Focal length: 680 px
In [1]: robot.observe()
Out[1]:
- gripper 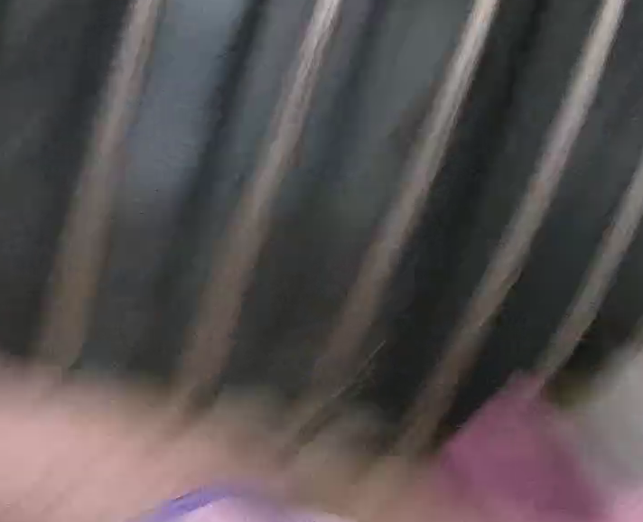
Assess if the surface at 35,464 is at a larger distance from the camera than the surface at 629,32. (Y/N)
N.
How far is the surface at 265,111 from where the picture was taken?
0.60 m.
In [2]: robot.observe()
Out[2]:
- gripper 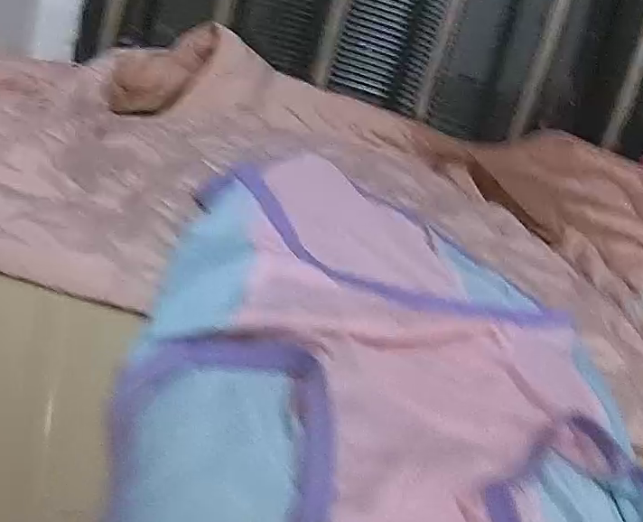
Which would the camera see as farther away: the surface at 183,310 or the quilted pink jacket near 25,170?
The quilted pink jacket near 25,170.
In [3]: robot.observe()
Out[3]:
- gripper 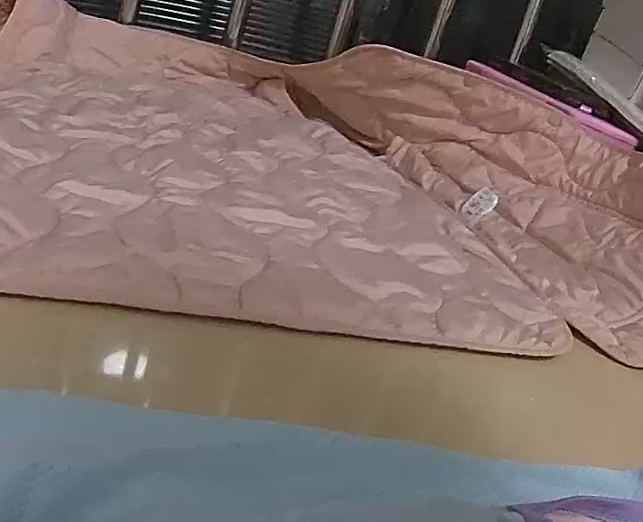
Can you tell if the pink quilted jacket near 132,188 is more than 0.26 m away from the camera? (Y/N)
Y.
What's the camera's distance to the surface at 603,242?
0.60 m.
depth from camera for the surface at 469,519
0.24 m.
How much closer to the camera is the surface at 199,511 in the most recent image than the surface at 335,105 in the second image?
0.59 m.
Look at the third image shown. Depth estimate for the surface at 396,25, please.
0.93 m.
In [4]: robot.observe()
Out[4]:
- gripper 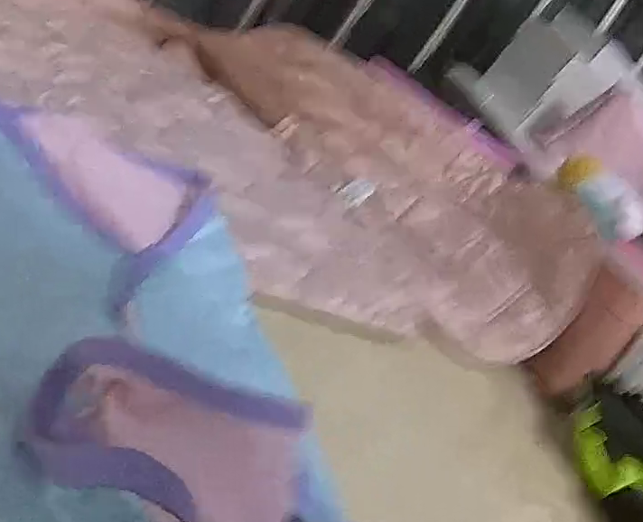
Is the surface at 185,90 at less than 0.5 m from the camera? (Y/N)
N.
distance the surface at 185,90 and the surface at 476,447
0.46 m.
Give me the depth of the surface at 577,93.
0.87 m.
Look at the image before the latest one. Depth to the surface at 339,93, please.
0.74 m.
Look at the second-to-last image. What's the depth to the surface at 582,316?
0.49 m.
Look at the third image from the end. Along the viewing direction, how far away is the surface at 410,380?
0.30 m.
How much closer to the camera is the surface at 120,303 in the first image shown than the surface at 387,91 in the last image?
0.13 m.
